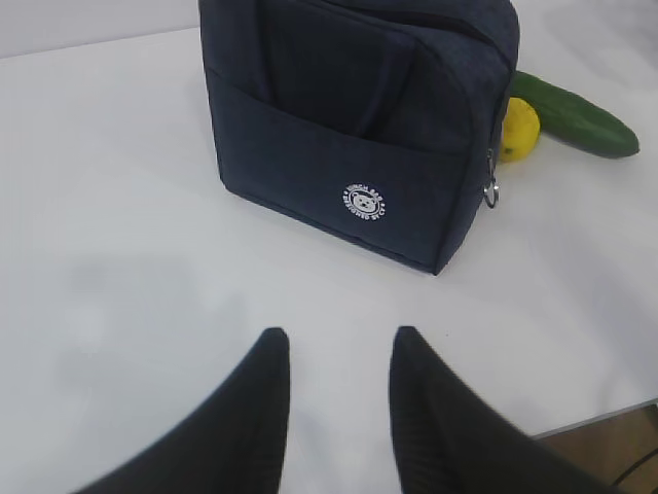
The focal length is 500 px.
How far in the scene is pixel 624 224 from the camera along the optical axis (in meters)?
0.454

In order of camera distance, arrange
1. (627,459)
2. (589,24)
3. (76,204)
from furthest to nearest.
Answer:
(589,24) → (76,204) → (627,459)

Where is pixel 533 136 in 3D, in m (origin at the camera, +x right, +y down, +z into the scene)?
(0.197, -0.091, 0.490)

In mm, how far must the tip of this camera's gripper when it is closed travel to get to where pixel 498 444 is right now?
53

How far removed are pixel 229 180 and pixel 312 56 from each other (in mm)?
175

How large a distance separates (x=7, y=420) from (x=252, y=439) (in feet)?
1.182

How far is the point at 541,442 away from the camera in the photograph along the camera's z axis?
34.9 cm

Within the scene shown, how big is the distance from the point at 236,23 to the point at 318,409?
0.262 m

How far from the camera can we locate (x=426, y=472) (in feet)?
0.276

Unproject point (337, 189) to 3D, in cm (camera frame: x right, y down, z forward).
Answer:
(0.7, -3.2, 39.2)

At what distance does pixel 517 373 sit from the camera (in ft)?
1.213

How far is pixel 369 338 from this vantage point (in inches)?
15.22

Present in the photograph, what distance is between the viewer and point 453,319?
396 millimetres

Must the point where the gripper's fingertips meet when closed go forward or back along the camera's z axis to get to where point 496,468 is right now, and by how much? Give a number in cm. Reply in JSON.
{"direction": "back", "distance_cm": 5.4}

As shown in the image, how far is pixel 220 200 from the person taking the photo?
47.5 centimetres

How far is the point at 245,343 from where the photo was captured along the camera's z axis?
385mm

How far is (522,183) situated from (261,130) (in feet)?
0.854

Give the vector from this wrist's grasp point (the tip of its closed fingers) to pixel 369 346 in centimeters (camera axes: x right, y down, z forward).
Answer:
(2.8, 5.6, 26.2)

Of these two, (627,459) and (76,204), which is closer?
(627,459)

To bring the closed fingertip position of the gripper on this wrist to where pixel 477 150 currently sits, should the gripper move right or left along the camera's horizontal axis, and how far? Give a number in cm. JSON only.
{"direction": "right", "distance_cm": 8.8}

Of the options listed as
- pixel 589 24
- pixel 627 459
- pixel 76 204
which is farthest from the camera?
pixel 589 24

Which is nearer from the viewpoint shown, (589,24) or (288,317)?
(288,317)

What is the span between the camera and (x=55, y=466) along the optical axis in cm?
33.2

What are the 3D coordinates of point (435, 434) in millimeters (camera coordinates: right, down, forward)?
(16, 31, 78)

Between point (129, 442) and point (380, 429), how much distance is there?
0.169 meters

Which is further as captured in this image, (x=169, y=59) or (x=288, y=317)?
(x=169, y=59)

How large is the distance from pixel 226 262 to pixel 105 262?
0.336ft
